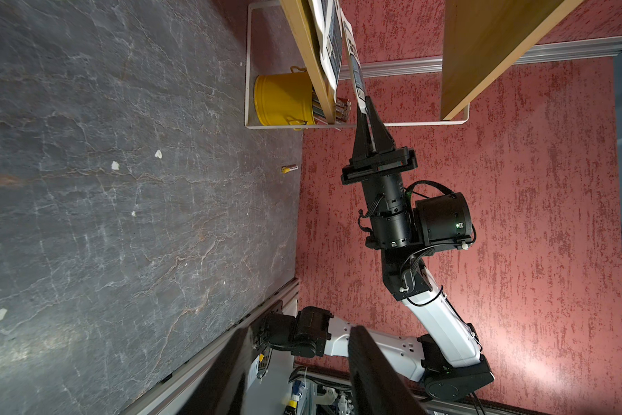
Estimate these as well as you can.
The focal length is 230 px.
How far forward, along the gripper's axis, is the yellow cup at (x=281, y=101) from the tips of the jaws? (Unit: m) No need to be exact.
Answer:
0.42
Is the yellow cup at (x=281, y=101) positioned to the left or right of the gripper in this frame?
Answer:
left
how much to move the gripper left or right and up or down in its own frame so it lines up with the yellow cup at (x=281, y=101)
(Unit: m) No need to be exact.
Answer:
left 0.04, up 0.05
